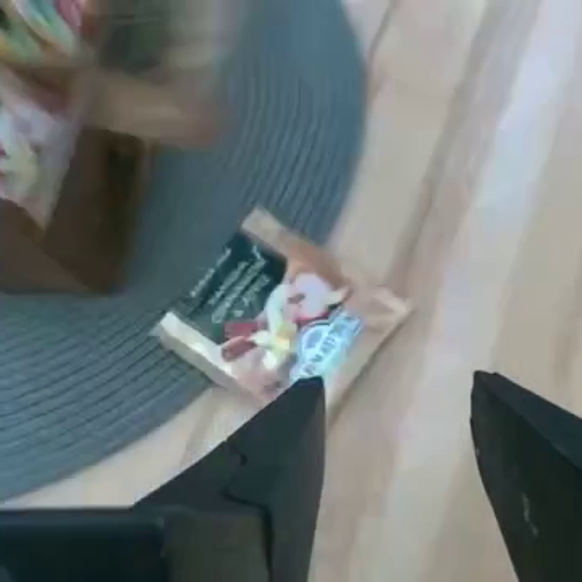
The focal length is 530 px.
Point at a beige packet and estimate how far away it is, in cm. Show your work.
Location: (282, 320)
Endpoints: (209, 268), (356, 376)
Span in the image = sqrt((356 - 209)^2 + (376 - 268)^2) = 182 px
Actual span: about 7.9 cm
Distance from the camera = focal length * actual span / span in the image = 530 * 7.9 / 182 = 23.0 cm
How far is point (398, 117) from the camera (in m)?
0.241
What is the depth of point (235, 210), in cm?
23.6
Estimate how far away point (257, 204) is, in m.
0.234
